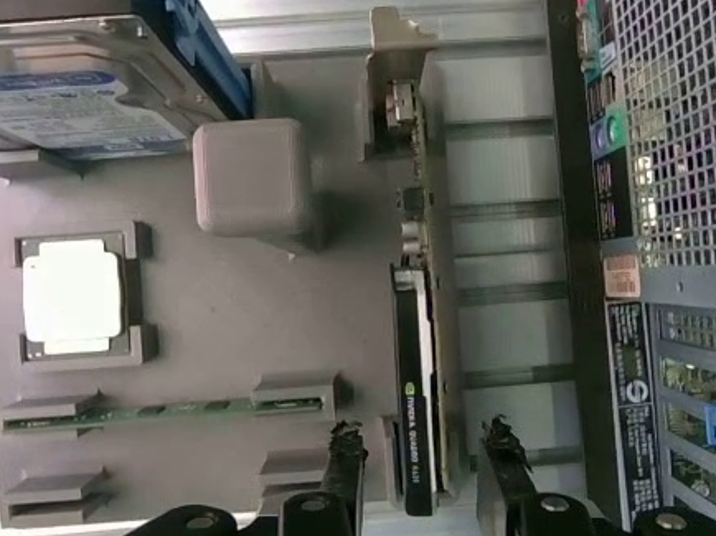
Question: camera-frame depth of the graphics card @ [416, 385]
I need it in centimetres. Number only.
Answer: 22.9

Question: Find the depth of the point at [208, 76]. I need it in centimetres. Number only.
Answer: 21.6

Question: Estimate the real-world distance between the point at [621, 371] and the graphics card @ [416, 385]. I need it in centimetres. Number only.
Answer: 11.7

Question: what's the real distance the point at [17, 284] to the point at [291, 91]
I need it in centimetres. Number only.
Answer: 15.4

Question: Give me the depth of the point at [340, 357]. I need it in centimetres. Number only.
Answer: 30.5

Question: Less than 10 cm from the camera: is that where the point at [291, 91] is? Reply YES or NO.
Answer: NO

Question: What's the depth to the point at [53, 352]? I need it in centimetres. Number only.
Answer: 29.3

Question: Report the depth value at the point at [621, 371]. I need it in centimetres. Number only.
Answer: 29.0

